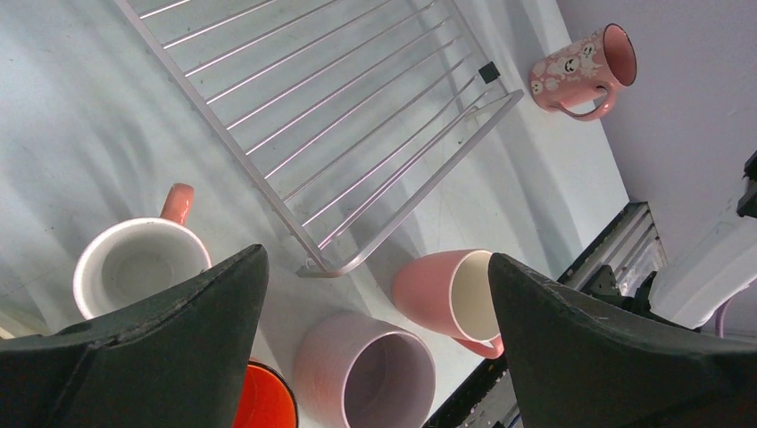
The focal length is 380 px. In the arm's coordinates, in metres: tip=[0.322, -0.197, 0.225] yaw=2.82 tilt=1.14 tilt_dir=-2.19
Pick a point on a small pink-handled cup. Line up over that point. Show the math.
Small pink-handled cup: at (134, 263)
Spot straight below the gripper: (244, 273)
Gap right in the image ≈ -0.082 m
Gap up in the image ≈ 0.006 m
Image right, in the arm's axes = (cos(yaw), sin(yaw)) = (cos(2.82), sin(2.82)) = (-0.949, 0.316)
Image up, in the arm's axes = (-sin(yaw), cos(yaw)) = (-0.316, -0.949)
Move = gap right × image right + gap up × image up = -0.082 × (-0.949, 0.316) + 0.006 × (-0.316, -0.949) = (0.076, -0.032) m
New position = tip + move = (0.322, -0.197) + (0.076, -0.032) = (0.398, -0.229) m
Distance to move = √(0.076² + (-0.032)²) = 0.082 m
Already lined up (within 0.02 m)? 0.082 ≥ 0.02, so no
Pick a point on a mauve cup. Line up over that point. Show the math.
Mauve cup: at (366, 374)
Spot straight below the gripper: (244, 273)
Gap right in the image ≈ 0.120 m
Gap up in the image ≈ -0.099 m
Image right, in the arm's axes = (cos(yaw), sin(yaw)) = (cos(2.82), sin(2.82)) = (-0.949, 0.316)
Image up, in the arm's axes = (-sin(yaw), cos(yaw)) = (-0.316, -0.949)
Move = gap right × image right + gap up × image up = 0.120 × (-0.949, 0.316) + (-0.099) × (-0.316, -0.949) = (-0.083, 0.132) m
New position = tip + move = (0.322, -0.197) + (-0.083, 0.132) = (0.239, -0.065) m
Distance to move = √((-0.083)² + 0.132²) = 0.156 m
Already lined up (within 0.02 m)? 0.156 ≥ 0.02, so no
